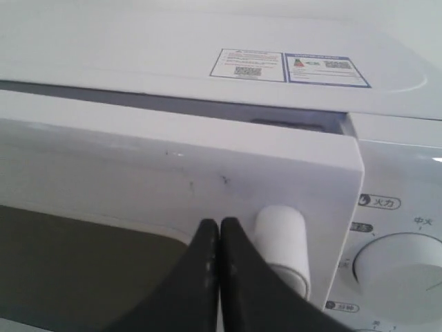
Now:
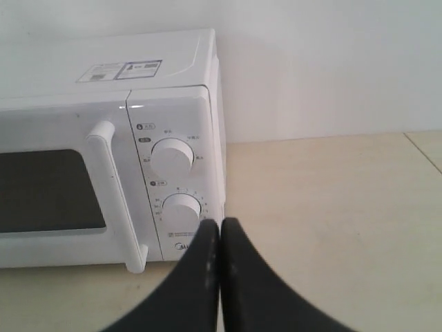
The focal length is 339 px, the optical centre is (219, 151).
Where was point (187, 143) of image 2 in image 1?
out of view
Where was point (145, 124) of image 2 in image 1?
[378, 198]
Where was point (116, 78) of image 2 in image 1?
[289, 80]
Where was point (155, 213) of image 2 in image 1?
out of view
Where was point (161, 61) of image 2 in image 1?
[350, 60]
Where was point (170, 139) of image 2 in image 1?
[420, 236]
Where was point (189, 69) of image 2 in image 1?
[434, 84]
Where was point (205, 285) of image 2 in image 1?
on the gripper
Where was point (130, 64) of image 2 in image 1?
[294, 57]
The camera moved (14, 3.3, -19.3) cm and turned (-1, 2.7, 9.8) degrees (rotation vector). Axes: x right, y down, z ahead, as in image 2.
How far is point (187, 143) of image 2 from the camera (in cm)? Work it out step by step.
Match in image 1: out of view, so can't triangulate
Estimated depth ≈ 35.9 cm
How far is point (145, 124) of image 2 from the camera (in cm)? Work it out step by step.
Match in image 1: (378, 198)
Lens distortion: small
Corrected for the turn = (378, 198) rotated by (1, -2.7, -9.8) degrees = (364, 165)
Shift in x = 364 − 145 = 219 px
Pixels from centre = 364 − 219 = 145 px
Depth = (focal length × move right − pixels from centre × move ahead) ÷ shift = (339 × 14 − 145 × (-19.3)) ÷ 219 = (4746 − (-2798.5)) ÷ 219 = 7544.5 ÷ 219 = 34.4 cm
